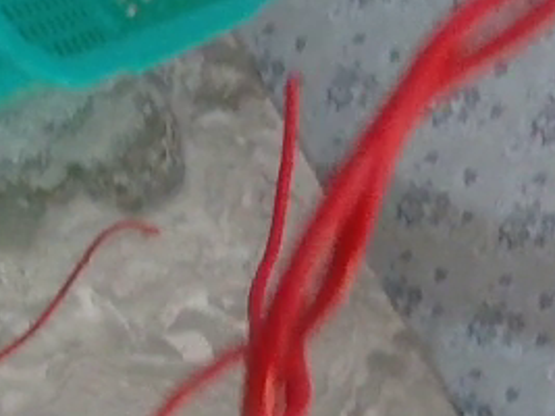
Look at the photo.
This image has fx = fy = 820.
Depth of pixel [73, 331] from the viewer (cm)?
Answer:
~38.6 cm.
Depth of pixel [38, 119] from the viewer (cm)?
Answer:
~44.3 cm.
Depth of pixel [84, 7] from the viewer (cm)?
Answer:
~52.1 cm.
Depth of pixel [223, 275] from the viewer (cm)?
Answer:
~49.6 cm.
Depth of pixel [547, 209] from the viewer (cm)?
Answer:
~64.0 cm.
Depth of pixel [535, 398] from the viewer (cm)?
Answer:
~67.0 cm.
